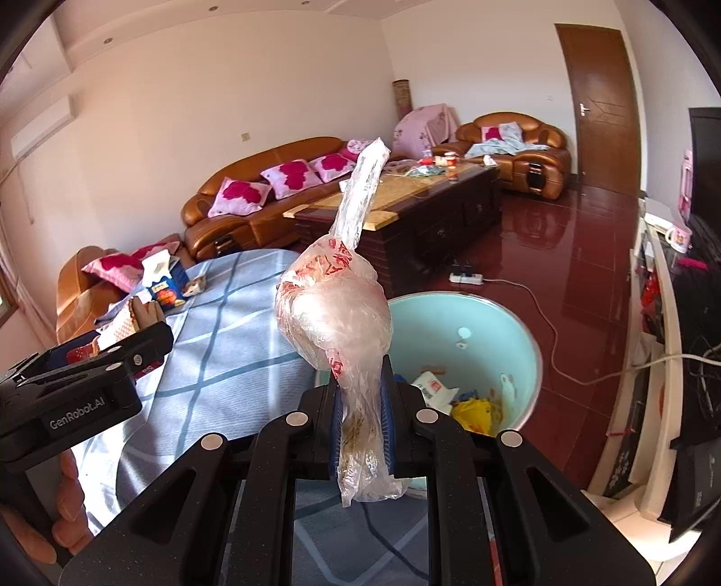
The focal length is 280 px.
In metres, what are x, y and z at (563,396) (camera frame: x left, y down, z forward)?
(-0.683, 0.333, 0.691)

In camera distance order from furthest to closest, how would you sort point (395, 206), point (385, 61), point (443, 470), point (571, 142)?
1. point (385, 61)
2. point (571, 142)
3. point (395, 206)
4. point (443, 470)

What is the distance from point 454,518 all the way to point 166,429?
302mm

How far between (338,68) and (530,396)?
4.14 meters

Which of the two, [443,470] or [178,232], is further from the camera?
[178,232]

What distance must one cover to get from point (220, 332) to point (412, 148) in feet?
11.66

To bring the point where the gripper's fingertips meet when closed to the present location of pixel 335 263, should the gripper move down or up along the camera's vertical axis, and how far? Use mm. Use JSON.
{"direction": "up", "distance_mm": 51}

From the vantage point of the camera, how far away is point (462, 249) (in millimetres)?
1539

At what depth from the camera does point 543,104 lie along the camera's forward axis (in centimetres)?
210.7

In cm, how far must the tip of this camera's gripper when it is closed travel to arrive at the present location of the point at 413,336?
24.7

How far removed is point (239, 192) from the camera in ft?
7.06

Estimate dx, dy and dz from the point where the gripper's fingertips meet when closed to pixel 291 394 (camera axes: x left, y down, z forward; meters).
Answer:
(0.061, 0.054, 0.111)

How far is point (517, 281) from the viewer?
1.25m

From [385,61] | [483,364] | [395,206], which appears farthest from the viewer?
[385,61]

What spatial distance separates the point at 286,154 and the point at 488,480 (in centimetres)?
301.6

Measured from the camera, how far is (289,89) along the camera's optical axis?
2583mm

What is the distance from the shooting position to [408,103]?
11.543 ft

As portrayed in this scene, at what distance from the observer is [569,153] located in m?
2.05

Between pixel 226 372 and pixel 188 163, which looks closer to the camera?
pixel 226 372

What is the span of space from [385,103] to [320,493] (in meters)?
4.48

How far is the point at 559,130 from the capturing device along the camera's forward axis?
1992 mm

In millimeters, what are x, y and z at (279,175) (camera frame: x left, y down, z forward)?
(721, -1125, 2364)

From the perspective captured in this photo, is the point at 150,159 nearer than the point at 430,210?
No

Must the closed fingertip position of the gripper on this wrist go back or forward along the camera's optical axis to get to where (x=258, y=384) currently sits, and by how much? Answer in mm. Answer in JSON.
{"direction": "forward", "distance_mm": 122}

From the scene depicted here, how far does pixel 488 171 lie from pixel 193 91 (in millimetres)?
2907

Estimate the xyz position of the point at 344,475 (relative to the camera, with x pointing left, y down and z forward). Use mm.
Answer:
(5, 69, 91)

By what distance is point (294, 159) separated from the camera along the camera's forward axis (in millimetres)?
2548
